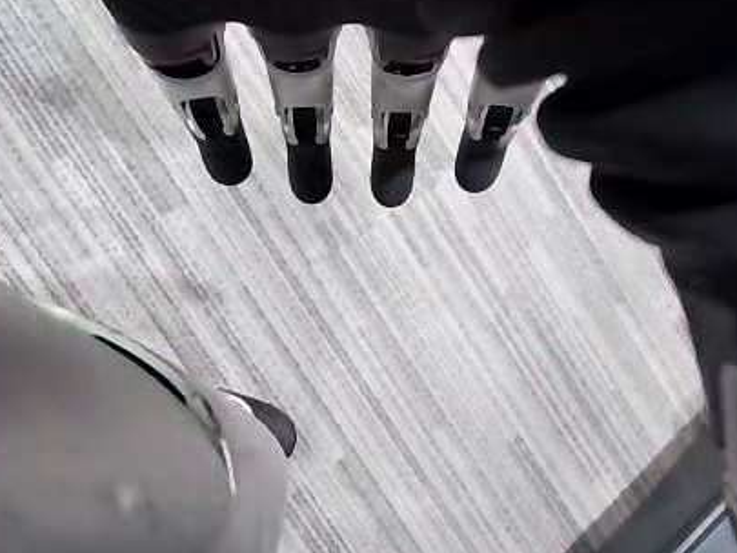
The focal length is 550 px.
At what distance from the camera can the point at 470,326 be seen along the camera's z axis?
0.66 m

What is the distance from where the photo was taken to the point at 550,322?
68.8 cm

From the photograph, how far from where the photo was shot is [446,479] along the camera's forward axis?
1.988 ft

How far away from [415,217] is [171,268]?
0.28 m

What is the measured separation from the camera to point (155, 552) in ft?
0.41

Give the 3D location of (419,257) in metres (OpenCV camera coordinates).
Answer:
(0.060, -0.021, 0.653)

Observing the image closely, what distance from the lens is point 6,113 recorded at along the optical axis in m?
0.55

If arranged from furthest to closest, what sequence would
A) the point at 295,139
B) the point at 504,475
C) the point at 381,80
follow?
the point at 504,475, the point at 295,139, the point at 381,80

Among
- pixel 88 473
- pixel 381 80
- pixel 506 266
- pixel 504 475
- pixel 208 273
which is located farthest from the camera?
pixel 506 266

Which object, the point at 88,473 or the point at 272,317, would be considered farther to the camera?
the point at 272,317

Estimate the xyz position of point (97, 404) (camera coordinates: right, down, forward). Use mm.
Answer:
(-65, 31, 130)

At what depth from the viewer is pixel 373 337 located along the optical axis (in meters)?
0.62

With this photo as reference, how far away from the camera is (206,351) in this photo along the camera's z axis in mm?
558

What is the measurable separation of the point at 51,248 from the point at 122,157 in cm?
11.5

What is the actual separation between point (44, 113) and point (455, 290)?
46.6cm

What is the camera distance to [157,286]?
557 mm

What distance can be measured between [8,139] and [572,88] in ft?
2.01

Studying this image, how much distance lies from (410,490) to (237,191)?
0.38 metres

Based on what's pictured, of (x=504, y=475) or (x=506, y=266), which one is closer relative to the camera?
(x=504, y=475)

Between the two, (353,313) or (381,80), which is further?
(353,313)

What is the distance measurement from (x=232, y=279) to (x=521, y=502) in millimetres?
417

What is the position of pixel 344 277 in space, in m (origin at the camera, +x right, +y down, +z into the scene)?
(-0.026, 0.002, 0.621)

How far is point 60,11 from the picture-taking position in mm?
586
